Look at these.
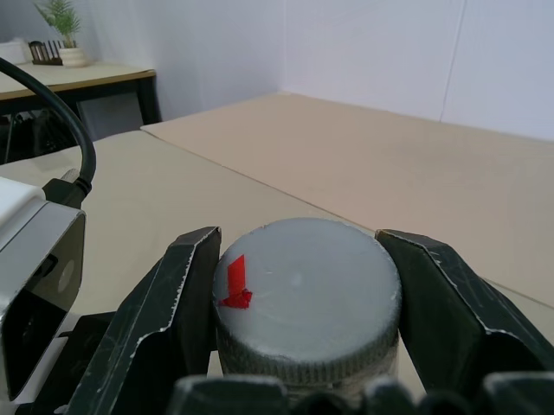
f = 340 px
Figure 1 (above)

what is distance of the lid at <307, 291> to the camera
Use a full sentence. Seen from the camera, the lid at <307, 291> lies at a depth of 8.0 centimetres.
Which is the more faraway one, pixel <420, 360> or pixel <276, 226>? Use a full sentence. Of pixel <420, 360> and pixel <276, 226>, the one with the larger depth is pixel <276, 226>.
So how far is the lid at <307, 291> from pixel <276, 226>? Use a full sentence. The 3D distance between the lid at <307, 291> and pixel <276, 226> comes to 2.5 centimetres.
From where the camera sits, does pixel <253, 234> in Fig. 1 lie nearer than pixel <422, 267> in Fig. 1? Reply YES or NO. NO
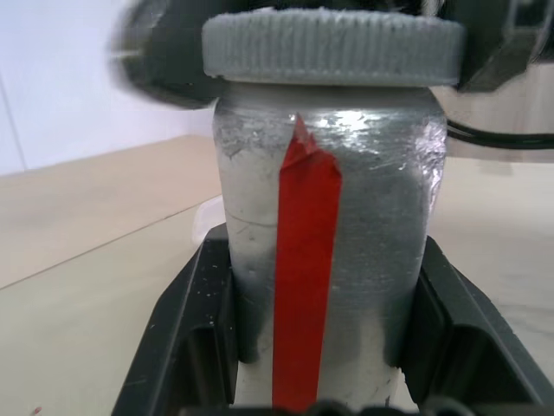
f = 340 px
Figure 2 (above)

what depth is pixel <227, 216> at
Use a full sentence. The depth of pixel <227, 216> is 6.7 centimetres.
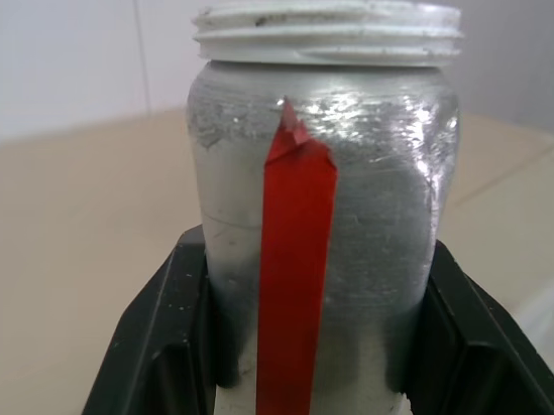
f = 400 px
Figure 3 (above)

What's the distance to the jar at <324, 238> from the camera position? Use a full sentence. The estimated depth of the jar at <324, 238> from the camera is 5.8 centimetres.
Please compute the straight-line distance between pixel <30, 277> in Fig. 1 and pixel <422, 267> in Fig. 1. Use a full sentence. The segment joining pixel <30, 277> in Fig. 1 and pixel <422, 267> in Fig. 1 has a length of 9.2 centimetres.
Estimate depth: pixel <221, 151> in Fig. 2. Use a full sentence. The range from the camera to pixel <221, 151> in Fig. 2 is 6.3 centimetres.
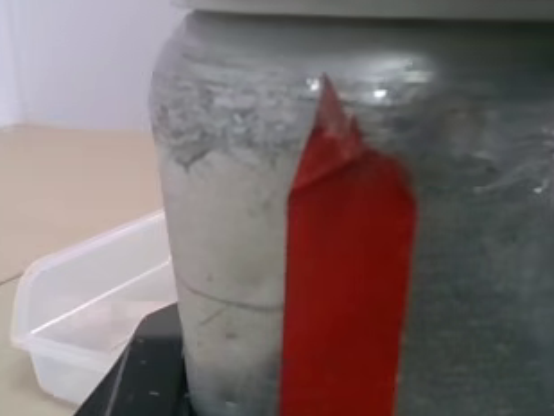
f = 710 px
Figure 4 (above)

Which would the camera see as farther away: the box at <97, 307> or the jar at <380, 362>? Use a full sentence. Measured from the camera, the farther of the box at <97, 307> and the jar at <380, 362> is the box.
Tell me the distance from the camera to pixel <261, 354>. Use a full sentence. Pixel <261, 354> has a depth from the camera of 5.9 centimetres.
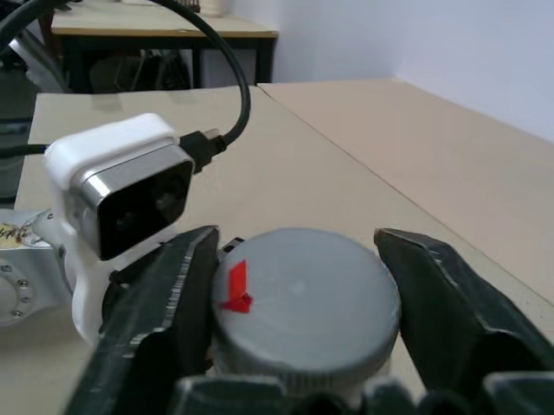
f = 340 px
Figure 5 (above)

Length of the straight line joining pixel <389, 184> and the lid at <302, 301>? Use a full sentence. As the crow flies, pixel <389, 184> to the lid at <302, 301> is 38.2 centimetres.
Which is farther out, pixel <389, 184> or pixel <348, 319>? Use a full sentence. Of pixel <389, 184> and pixel <348, 319>, the more distant from the viewpoint is pixel <389, 184>.
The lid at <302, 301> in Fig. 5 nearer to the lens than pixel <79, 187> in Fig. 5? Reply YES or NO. YES
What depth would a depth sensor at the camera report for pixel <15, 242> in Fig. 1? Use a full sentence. The picture puts pixel <15, 242> in Fig. 1 at a depth of 8.7 centimetres.
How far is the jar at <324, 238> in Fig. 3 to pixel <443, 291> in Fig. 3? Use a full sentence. Measured point to point, the jar at <324, 238> in Fig. 3 and pixel <443, 291> in Fig. 3 are 2.5 centimetres apart.
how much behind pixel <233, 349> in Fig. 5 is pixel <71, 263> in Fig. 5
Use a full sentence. The extra depth of pixel <71, 263> in Fig. 5 over pixel <233, 349> in Fig. 5 is 7.7 centimetres.
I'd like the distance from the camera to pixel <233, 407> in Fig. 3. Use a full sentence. Judging by eye, pixel <233, 407> in Fig. 3 is 7.5 centimetres from the camera.
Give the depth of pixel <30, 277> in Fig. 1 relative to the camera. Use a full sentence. Relative to the camera, pixel <30, 277> in Fig. 1 sits at a depth of 8.2 centimetres.
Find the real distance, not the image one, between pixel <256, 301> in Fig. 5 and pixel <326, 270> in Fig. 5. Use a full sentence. The distance separating pixel <256, 301> in Fig. 5 and pixel <326, 270> in Fig. 5 is roughly 1.9 centimetres.
